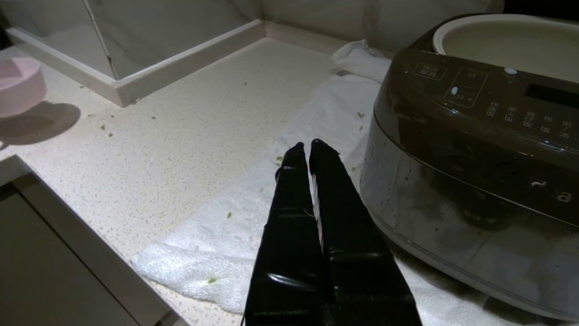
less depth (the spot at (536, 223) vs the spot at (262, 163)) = spot at (536, 223)
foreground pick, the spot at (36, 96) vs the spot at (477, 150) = spot at (477, 150)
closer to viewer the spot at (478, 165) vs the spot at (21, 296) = spot at (478, 165)
